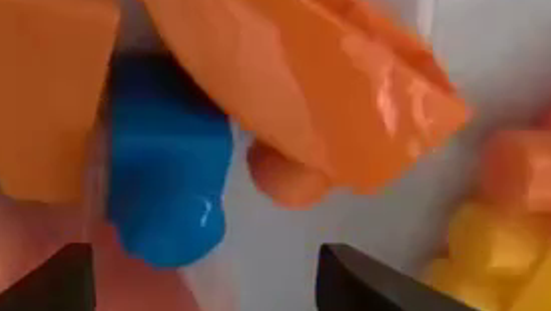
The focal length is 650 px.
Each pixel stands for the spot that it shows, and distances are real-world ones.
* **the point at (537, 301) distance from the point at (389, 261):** 5 centimeters
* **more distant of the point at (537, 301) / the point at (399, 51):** the point at (537, 301)
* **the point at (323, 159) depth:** 18 centimeters
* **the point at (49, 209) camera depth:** 20 centimeters
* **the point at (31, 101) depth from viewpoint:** 15 centimeters
